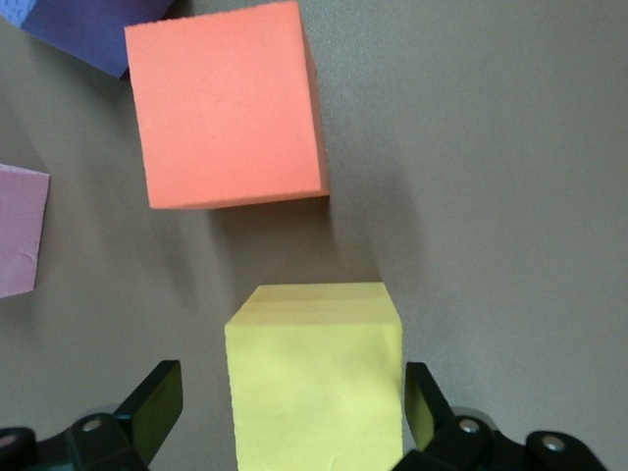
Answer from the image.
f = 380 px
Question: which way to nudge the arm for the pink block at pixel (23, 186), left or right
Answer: left

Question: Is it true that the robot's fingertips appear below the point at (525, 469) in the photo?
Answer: no

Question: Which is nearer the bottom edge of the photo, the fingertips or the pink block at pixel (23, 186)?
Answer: the fingertips

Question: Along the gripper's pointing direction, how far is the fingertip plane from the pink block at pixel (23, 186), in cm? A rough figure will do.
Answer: 2 centimetres

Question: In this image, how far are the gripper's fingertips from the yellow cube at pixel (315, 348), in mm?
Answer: 42 millimetres

